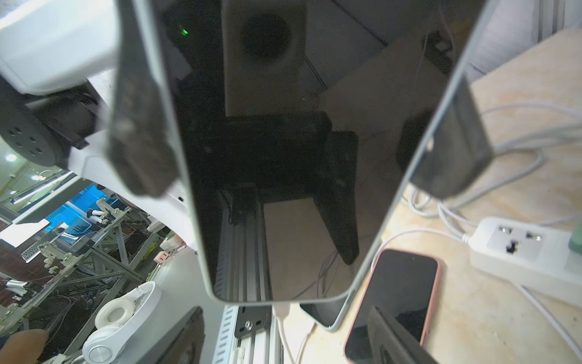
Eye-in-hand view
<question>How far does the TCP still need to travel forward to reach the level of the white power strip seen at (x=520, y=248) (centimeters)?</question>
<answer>8.8</answer>
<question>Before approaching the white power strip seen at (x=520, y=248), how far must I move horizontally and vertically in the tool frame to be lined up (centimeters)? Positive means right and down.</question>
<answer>[21.9, 4.5]</answer>
